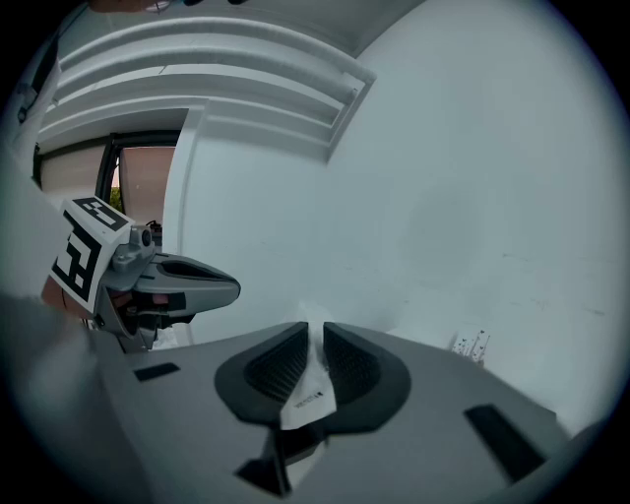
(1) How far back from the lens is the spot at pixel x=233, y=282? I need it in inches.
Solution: approximately 5.5in
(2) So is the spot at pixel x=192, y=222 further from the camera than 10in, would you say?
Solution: yes
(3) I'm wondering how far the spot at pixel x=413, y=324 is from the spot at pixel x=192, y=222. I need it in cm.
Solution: approximately 113.8cm
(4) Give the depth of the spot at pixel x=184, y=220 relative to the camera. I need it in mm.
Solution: approximately 679mm
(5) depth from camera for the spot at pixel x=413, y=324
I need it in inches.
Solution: approximately 15.6in
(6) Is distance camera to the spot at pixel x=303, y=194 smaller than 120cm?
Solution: yes
